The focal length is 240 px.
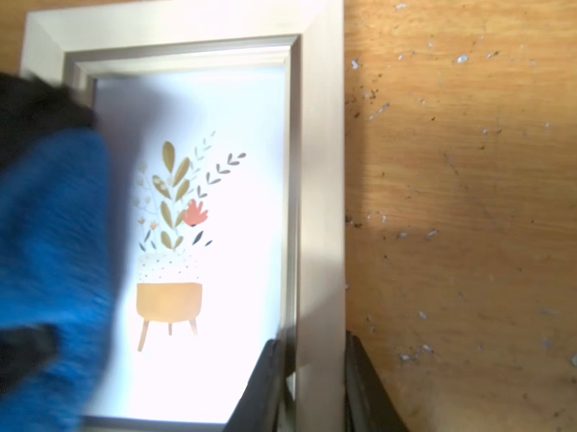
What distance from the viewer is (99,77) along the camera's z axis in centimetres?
12.4

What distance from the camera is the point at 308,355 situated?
0.286 ft

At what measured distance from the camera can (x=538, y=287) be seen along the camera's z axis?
0.093m

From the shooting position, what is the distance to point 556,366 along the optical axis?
8.9 centimetres

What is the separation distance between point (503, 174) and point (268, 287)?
4.32 inches

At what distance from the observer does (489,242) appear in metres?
0.097

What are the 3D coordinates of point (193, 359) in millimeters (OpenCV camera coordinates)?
(-40, 57, 105)

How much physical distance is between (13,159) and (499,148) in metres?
0.177

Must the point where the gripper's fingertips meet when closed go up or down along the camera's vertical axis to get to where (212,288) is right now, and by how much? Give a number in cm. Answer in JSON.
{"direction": "up", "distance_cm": 2.1}

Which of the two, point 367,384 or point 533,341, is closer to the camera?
point 367,384

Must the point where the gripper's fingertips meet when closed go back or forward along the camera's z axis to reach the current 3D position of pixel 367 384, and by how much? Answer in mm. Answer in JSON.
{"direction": "back", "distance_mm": 27}

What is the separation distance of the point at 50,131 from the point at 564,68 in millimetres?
204

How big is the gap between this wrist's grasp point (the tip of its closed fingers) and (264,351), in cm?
1.5

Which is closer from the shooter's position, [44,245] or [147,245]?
[44,245]

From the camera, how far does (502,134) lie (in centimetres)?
10.1

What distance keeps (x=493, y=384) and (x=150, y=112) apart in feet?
0.607

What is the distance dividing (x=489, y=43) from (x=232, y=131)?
0.122 metres

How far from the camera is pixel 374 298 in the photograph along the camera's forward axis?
101 mm

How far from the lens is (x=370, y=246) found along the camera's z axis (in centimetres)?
10.3

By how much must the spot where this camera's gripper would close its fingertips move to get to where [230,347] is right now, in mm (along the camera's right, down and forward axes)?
(-29, 1, 8)

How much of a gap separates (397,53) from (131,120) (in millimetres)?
130

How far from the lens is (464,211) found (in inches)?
3.93

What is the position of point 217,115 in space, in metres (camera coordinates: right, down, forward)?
(-0.033, -0.045, 0.116)

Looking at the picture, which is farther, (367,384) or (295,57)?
(295,57)

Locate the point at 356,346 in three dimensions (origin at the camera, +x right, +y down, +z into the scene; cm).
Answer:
(2.4, 4.3, 8.5)
